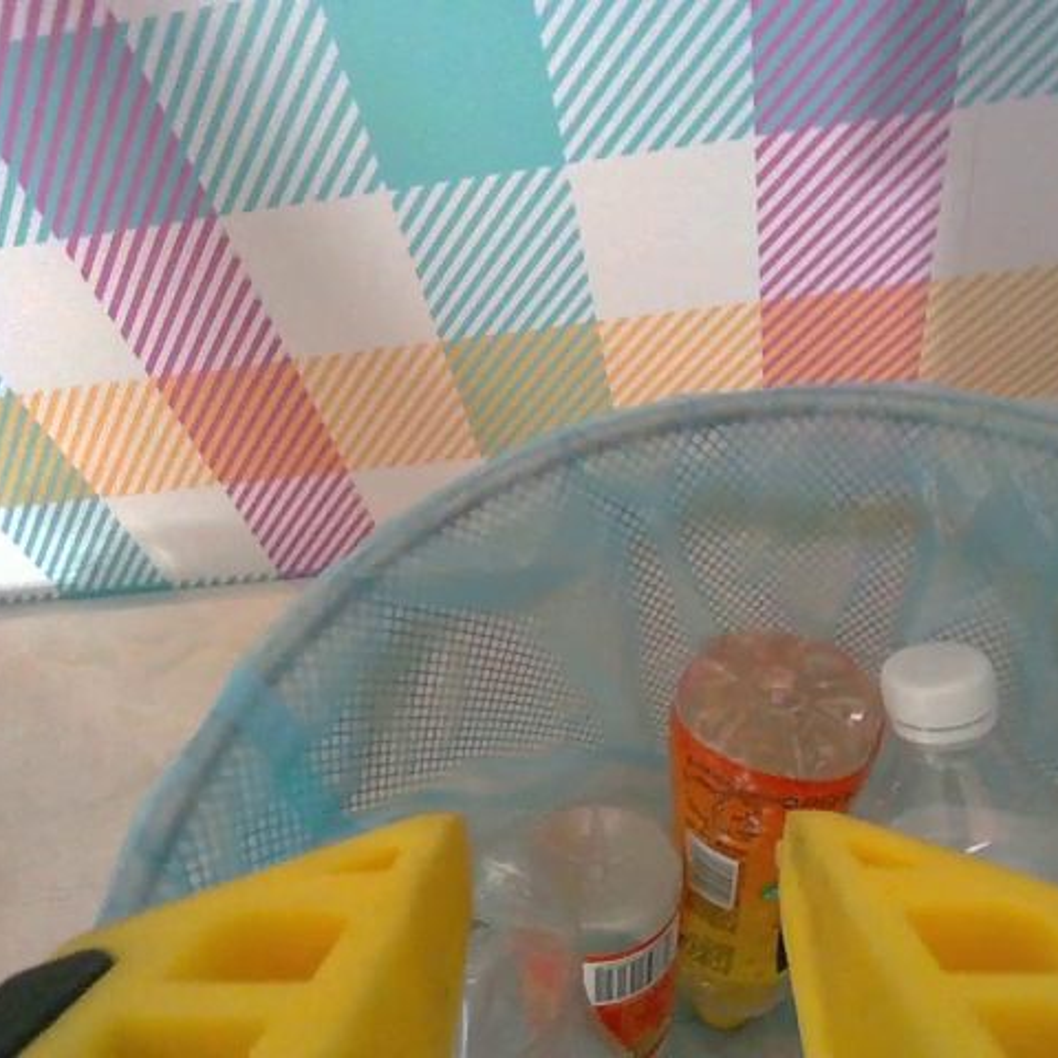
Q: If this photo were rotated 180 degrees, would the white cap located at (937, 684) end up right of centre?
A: No.
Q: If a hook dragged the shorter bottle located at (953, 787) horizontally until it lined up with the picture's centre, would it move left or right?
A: Left.
